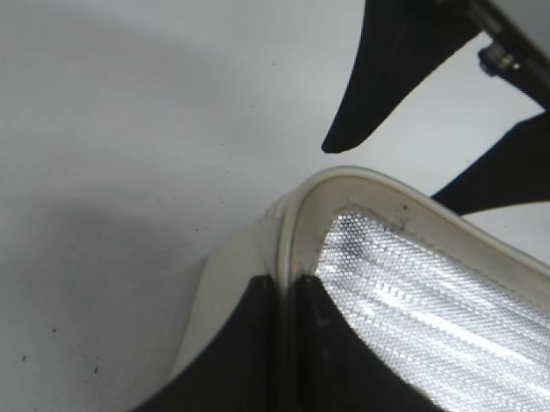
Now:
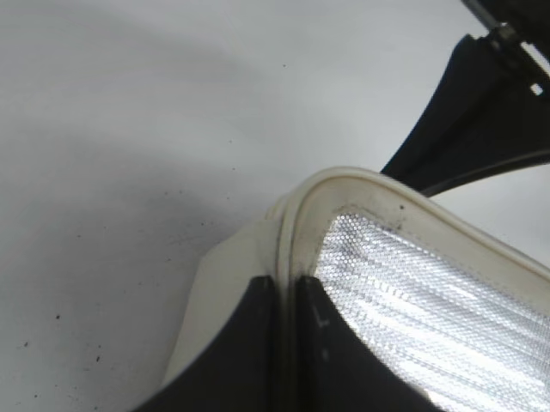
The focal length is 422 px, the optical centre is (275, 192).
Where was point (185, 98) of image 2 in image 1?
[177, 102]
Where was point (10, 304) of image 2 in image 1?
[6, 318]
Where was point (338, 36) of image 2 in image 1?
[332, 33]
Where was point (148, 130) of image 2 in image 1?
[140, 136]
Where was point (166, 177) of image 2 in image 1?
[160, 183]
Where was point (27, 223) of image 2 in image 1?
[20, 236]
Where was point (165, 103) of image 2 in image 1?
[157, 108]
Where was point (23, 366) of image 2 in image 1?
[21, 380]
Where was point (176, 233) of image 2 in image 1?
[172, 240]
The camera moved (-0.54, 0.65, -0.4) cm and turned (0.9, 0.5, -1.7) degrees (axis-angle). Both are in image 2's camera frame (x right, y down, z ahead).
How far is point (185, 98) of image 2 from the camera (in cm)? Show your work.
Same point in image 1: (177, 102)
Lens distortion: small
Corrected for the turn = (177, 102) rotated by (-0.9, -0.5, 1.7) degrees = (176, 106)
Disparity in x = 176 - 185 = -9 px, too small to triangulate
Estimated depth ≈ 29.2 cm
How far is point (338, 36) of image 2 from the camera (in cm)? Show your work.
Same point in image 1: (332, 33)
Lens distortion: small
Corrected for the turn = (332, 33) rotated by (-0.9, -0.5, 1.7) degrees = (332, 42)
Disparity in x = 332 - 338 = -6 px, too small to triangulate
Estimated depth ≈ 34.4 cm
